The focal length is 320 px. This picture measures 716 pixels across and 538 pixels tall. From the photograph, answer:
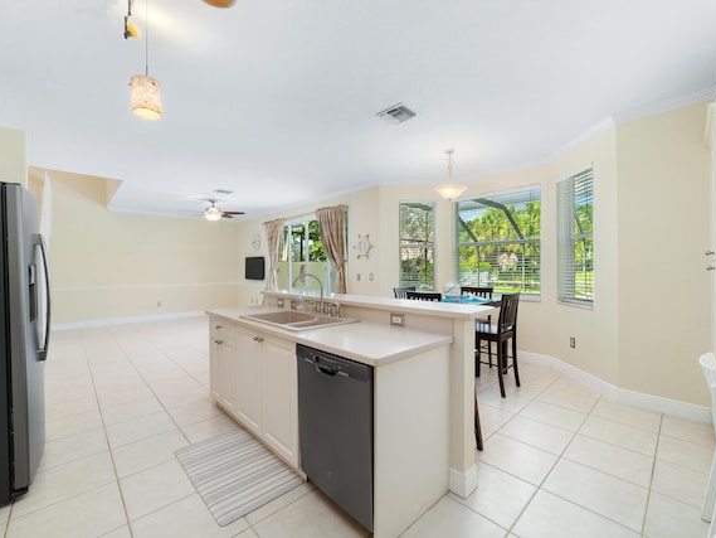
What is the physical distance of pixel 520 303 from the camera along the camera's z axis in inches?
165

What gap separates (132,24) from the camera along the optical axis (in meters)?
1.71

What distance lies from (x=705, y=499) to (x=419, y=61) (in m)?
2.91

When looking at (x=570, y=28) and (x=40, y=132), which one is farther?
(x=40, y=132)

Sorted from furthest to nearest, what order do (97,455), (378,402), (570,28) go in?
(97,455) → (570,28) → (378,402)

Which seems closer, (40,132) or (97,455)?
(97,455)

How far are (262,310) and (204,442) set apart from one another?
3.68ft

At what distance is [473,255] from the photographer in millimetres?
4731

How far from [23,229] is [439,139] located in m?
3.41

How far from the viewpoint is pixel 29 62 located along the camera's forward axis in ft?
6.94

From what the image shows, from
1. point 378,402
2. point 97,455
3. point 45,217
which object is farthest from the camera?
point 45,217

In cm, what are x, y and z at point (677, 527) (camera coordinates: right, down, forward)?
(155, 125, 154)

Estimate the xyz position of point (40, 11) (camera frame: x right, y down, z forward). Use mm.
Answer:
(-1688, -1366, 1699)

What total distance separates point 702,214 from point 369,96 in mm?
2805

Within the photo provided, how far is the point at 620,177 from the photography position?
2.90 meters

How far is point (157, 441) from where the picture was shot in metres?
2.39

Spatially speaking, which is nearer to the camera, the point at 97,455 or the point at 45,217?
the point at 97,455

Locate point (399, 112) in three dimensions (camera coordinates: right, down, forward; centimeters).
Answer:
(37, -139, 283)

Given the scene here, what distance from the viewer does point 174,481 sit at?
1.93 metres

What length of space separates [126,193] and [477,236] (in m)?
6.15

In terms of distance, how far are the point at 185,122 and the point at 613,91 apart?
3.70 metres

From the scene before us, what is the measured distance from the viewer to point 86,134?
3256 millimetres

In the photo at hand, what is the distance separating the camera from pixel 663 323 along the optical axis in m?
2.70
